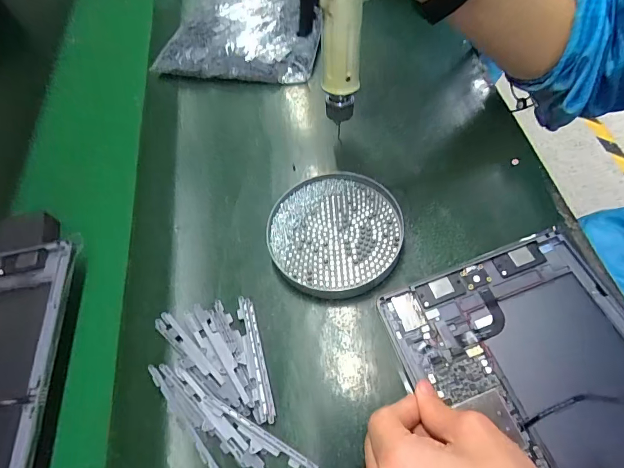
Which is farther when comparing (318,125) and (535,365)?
(318,125)

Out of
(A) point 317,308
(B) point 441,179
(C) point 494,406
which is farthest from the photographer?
(B) point 441,179

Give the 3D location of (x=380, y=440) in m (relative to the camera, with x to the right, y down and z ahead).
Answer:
(0.038, 0.114, 0.212)

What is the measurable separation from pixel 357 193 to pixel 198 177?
0.551 feet

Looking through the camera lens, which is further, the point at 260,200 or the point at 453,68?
the point at 453,68

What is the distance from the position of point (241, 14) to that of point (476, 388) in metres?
0.464

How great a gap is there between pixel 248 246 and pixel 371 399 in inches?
6.57

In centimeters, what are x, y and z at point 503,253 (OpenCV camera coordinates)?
(15.8, 1.6, 30.8)

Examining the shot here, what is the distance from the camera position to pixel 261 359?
29.2 centimetres

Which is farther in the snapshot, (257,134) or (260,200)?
(257,134)

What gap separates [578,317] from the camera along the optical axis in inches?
10.96

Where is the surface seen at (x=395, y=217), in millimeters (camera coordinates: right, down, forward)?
(73, -15, 334)

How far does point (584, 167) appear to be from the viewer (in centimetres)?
112.7

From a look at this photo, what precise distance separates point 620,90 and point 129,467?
0.502 metres

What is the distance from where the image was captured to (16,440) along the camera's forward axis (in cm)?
27.3

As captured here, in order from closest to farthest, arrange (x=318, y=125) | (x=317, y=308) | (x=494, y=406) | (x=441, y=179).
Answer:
(x=494, y=406), (x=317, y=308), (x=441, y=179), (x=318, y=125)

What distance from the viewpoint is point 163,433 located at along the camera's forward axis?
278 millimetres

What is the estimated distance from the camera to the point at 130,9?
968mm

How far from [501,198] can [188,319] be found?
0.290 m

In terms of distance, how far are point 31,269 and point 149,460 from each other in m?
0.189

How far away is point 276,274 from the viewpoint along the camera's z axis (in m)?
0.330

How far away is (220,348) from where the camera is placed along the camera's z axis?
298 millimetres

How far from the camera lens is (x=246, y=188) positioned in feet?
1.283
